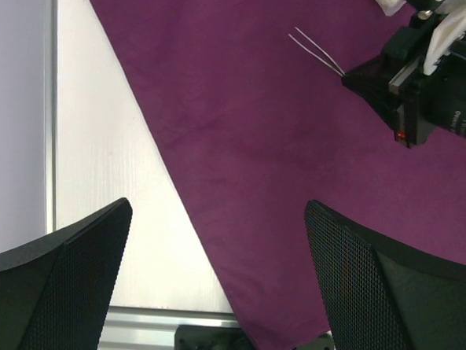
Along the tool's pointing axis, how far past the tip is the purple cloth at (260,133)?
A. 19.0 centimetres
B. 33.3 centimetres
A
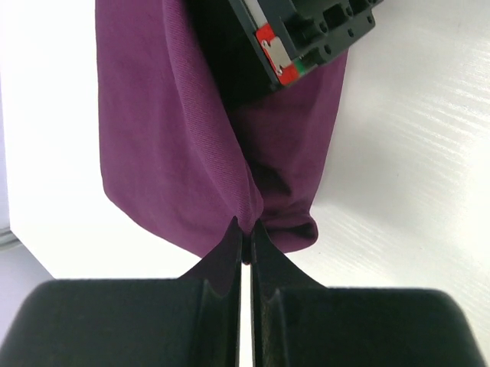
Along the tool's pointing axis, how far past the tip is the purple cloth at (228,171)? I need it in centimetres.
0.9 centimetres
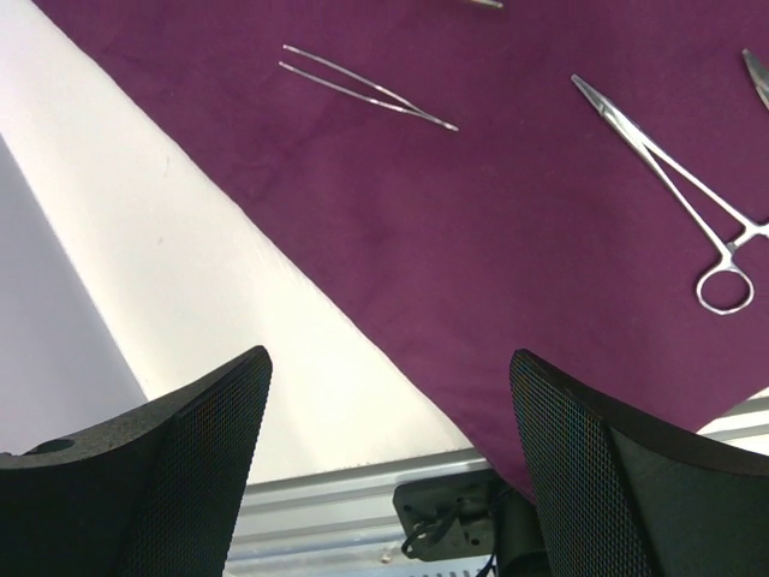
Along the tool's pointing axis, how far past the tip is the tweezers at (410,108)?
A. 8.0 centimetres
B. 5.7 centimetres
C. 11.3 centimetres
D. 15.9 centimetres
D
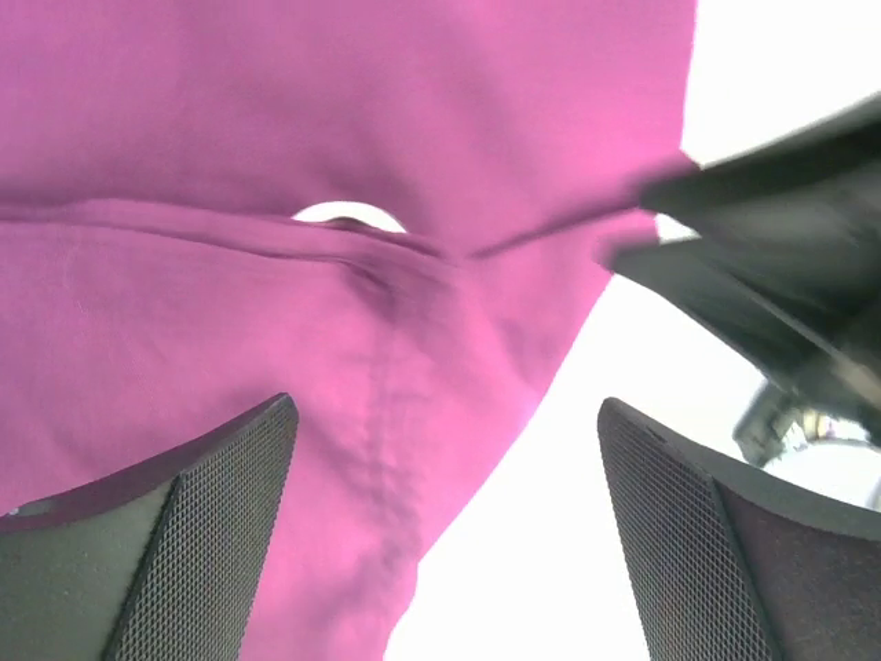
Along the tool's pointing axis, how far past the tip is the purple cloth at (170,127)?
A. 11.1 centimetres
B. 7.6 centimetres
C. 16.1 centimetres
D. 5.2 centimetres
A
